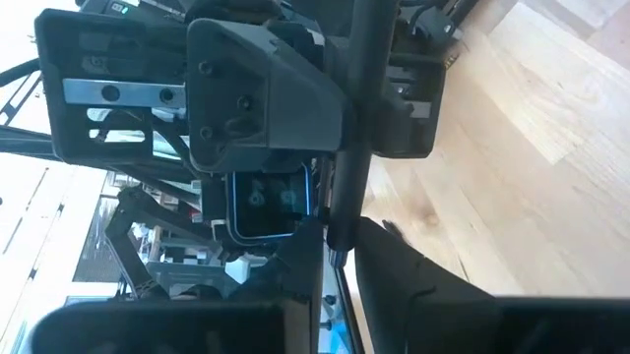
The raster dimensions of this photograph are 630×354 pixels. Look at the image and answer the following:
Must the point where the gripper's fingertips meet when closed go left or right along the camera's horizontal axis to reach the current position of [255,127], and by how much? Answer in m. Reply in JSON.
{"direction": "left", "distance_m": 0.032}

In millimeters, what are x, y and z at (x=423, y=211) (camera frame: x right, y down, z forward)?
(153, 50, 454)

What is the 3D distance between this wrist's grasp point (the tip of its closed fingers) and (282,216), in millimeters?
77

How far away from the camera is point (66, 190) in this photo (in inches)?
157.83

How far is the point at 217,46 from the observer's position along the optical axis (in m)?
0.114

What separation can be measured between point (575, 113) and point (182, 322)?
1.260 feet

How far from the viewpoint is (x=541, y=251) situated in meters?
0.308

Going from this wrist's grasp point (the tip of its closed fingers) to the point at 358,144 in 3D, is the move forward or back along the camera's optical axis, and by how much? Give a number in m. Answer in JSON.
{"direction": "back", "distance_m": 0.025}

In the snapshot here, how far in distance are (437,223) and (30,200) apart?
4930 mm

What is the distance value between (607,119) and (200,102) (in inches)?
13.49

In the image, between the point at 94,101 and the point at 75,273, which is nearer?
the point at 94,101

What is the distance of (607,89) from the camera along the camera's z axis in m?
0.283

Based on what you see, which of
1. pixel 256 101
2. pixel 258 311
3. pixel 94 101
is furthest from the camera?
pixel 94 101

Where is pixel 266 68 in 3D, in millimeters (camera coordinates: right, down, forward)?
(-15, -33, 95)

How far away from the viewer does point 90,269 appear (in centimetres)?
387.9

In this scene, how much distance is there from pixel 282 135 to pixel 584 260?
31.6 centimetres

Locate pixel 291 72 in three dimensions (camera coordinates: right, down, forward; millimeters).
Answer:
(-7, -29, 88)

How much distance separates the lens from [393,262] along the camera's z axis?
0.235ft

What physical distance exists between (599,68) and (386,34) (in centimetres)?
33.4

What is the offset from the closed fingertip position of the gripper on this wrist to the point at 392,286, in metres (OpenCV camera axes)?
(0.006, 0.005, -0.040)

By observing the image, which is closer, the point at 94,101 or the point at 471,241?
the point at 94,101

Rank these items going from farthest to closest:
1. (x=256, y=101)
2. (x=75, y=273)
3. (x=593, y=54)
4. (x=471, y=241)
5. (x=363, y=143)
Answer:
(x=75, y=273)
(x=471, y=241)
(x=593, y=54)
(x=256, y=101)
(x=363, y=143)

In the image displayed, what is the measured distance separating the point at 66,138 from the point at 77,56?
3.3 cm

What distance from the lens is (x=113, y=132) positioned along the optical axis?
13.9 centimetres

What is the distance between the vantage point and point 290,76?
3.49 inches

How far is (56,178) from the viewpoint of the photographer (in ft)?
13.105

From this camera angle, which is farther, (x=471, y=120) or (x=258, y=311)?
(x=471, y=120)
